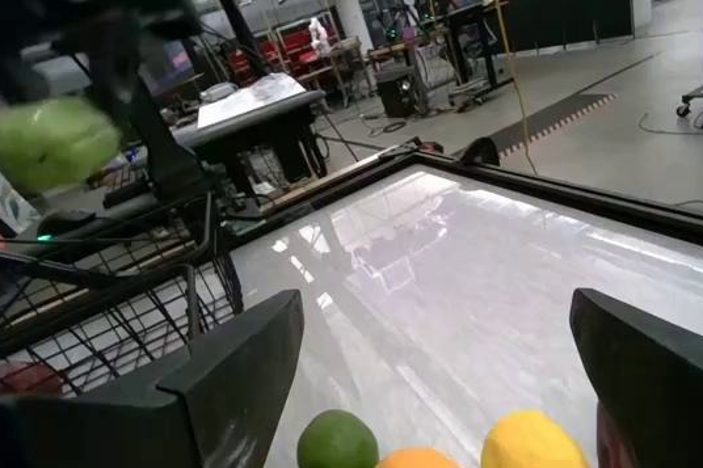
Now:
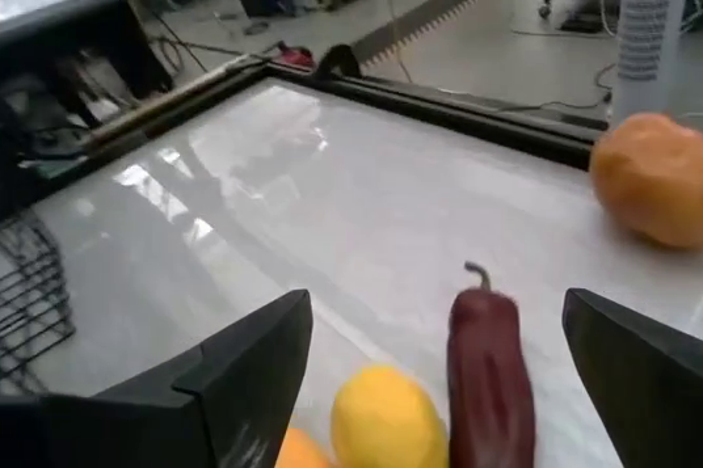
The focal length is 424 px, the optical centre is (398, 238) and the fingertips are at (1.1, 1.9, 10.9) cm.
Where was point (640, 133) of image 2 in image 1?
out of view
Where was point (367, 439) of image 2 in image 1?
out of view
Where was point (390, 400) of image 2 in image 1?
[545, 441]
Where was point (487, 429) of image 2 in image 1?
out of view
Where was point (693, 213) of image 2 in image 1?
out of view
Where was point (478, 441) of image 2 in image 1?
out of view
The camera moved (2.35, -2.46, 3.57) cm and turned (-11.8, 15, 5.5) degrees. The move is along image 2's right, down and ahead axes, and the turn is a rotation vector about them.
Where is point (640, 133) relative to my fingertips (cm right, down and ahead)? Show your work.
Same point in image 1: out of view, so can't triangulate
Depth by eye ≈ 25.6 cm
Right of the camera ≈ 14.8 cm
Down from the camera ≈ -6.4 cm
From the fingertips = (right, down, depth) - fingertips = (14.8, -6.4, 25.6) - (1.1, 1.9, 10.9) = (13.7, -8.3, 14.7) cm
Between the fingers? no
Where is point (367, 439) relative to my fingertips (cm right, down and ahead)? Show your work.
Same point in image 1: out of view, so can't triangulate
Depth by eye ≈ 17.4 cm
Right of the camera = (x - centre x) × depth / focal length = (367 - 398) × 17.4 / 424 = -1.3 cm
Down from the camera = (y - centre y) × depth / focal length = (439 - 238) × 17.4 / 424 = 8.2 cm
From the fingertips = (right, down, depth) - fingertips = (-1.3, 8.2, 17.4) - (1.1, 1.9, 10.9) = (-2.4, 6.3, 6.5) cm
Between the fingers? no
